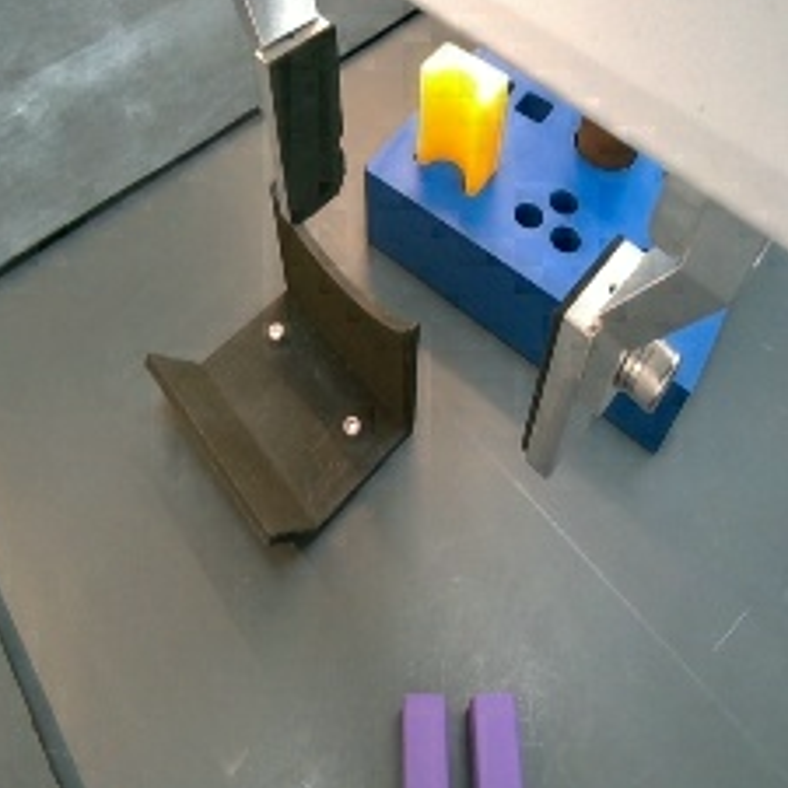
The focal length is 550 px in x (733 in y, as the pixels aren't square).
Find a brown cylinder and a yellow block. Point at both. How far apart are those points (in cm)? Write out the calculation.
Brown cylinder: at (597, 145), depth ≈ 36.2 cm
Yellow block: at (464, 99), depth ≈ 33.9 cm
Gap in the image plane ≈ 9.3 cm
Depth gap = 36.2 − 33.9 = 2.3 cm
Total distance = √(gap in the image plane² + depth gap²) = √(9.3² + 2.3²) = 9.6 cm
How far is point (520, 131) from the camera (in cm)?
38.8
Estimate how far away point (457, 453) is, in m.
0.332
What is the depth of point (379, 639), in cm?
28.4
